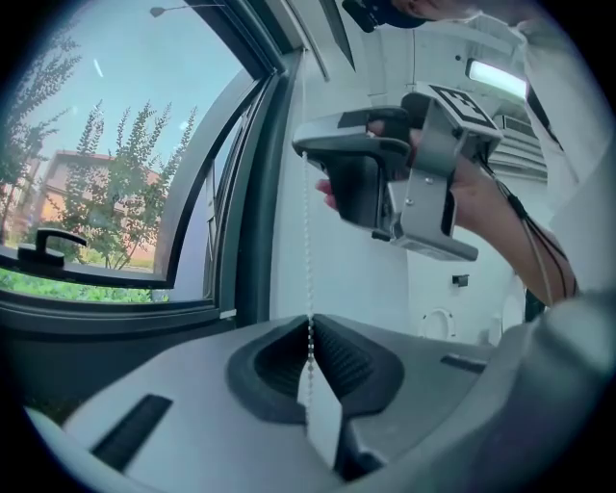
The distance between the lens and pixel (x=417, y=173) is 3.1 in.
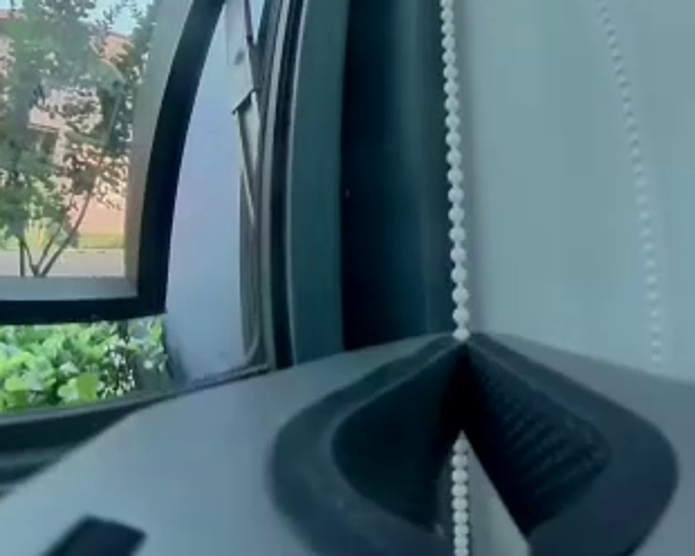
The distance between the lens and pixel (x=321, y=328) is 6.6 in.
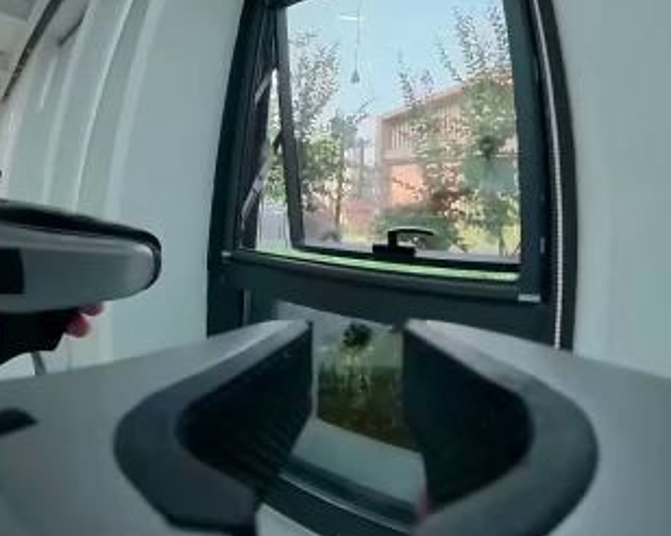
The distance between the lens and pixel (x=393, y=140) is 29.8 in.
